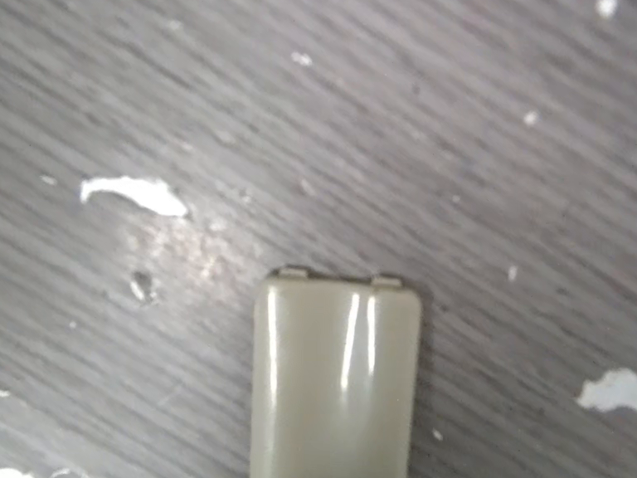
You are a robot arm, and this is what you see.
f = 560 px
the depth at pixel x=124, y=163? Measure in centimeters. 8.1 cm.
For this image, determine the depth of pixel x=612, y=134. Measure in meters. 0.071 m.
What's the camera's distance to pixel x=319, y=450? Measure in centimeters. 8.2 cm.
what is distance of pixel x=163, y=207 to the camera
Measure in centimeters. 8.2 cm.
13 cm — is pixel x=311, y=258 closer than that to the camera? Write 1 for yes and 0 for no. 1
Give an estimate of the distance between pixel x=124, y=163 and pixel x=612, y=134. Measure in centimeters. 6.6 cm.
